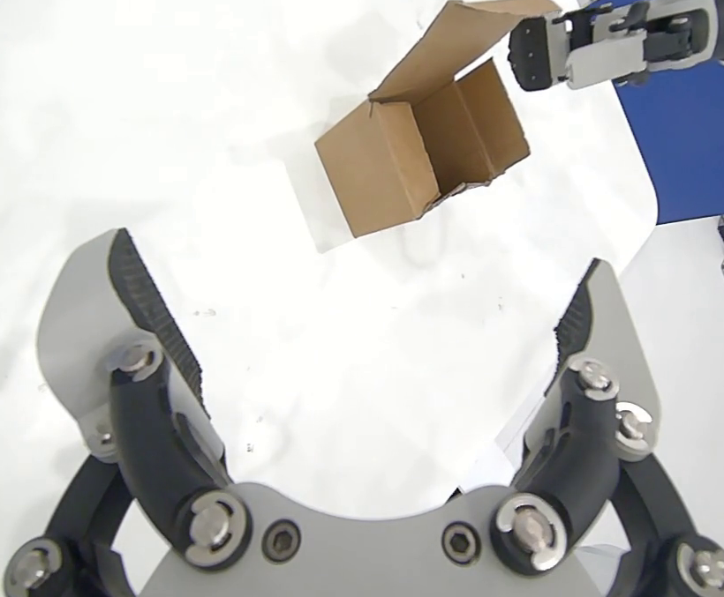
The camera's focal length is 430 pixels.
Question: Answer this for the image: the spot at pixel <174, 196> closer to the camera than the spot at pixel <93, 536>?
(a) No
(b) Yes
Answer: a

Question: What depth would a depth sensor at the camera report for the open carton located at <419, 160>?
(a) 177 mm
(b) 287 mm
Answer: b

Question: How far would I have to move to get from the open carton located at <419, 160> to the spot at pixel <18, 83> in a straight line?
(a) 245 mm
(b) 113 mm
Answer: a

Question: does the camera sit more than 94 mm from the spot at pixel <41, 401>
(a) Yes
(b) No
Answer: a

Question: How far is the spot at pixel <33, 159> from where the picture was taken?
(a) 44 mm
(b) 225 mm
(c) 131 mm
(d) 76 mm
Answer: b

